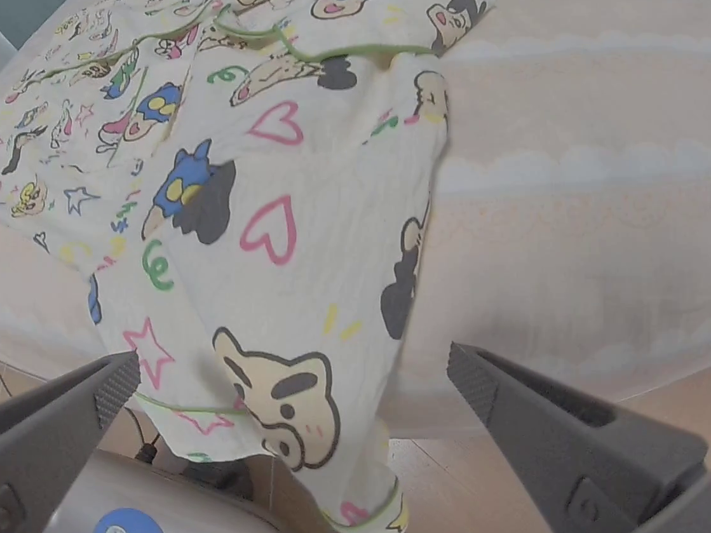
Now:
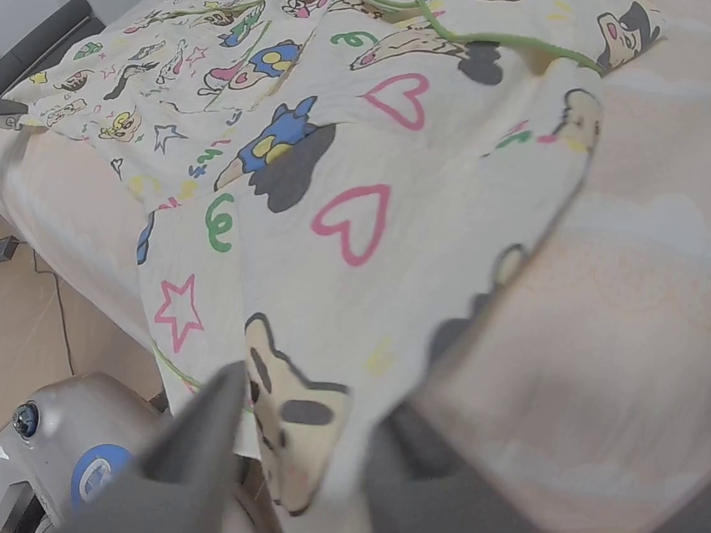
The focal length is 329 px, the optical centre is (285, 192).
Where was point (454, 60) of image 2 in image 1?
[314, 79]
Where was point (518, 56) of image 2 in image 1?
[365, 60]
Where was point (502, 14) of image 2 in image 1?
[345, 29]
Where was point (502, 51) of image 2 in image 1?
[351, 59]
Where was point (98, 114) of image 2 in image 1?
[1, 190]
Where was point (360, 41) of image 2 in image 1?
[233, 75]
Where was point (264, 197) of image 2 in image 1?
[192, 235]
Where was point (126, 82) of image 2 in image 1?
[20, 152]
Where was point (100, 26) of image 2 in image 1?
out of view
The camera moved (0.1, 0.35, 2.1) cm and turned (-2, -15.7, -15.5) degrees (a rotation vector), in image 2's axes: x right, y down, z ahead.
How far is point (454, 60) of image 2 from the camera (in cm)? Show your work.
Same point in image 1: (314, 79)
Lens distortion: too large to triangulate
Depth: about 9.9 cm
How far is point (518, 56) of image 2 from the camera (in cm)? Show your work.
Same point in image 1: (365, 60)
Lens distortion: too large to triangulate
Depth: about 9.6 cm
